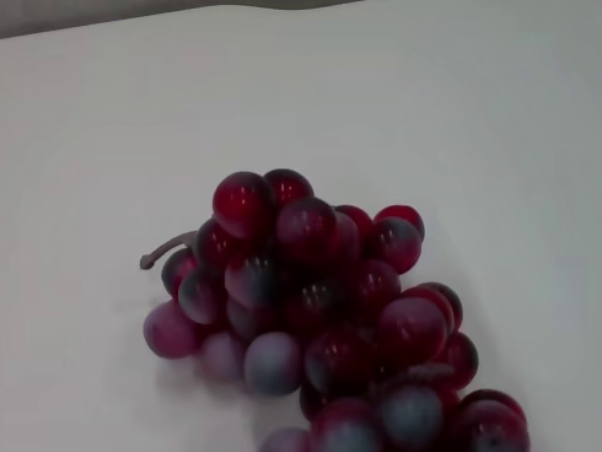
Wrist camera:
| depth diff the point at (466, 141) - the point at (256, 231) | 12.1 cm |
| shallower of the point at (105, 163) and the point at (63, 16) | the point at (105, 163) |
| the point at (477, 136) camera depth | 34.7 cm |
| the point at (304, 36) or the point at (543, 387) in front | the point at (543, 387) |
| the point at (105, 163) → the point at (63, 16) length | 14.6 cm |
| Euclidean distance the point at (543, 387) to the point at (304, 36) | 24.9 cm |
